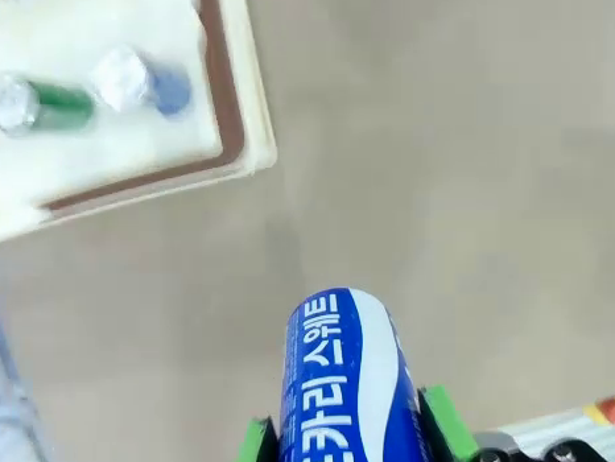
### How much distance separates the camera from the blue can at x=355, y=412, in cm?
12.2

### Tell me if the basket at x=219, y=67 is nearer to the camera than 20 centimetres.
nope

### Who is nearer to the camera, the point at x=9, y=166 or the green can at x=40, y=102?
green can at x=40, y=102

### Range to the point at x=23, y=89, in cm?
33.2

### Measure the straight-line distance from the point at x=9, y=166 to the basket at x=219, y=67. Use cm.
34.3

